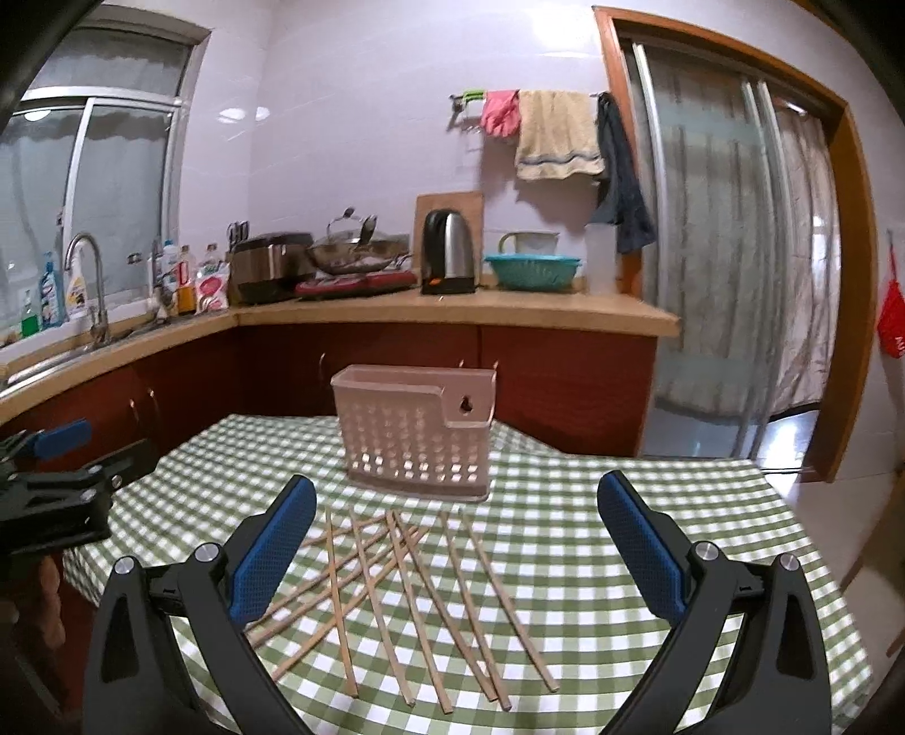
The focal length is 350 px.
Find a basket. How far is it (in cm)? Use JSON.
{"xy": [416, 427], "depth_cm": 37.3}
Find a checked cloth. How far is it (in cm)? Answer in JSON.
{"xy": [542, 532], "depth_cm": 34.3}
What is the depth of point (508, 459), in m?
0.48
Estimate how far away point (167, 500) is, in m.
0.35
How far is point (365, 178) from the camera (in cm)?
119.3
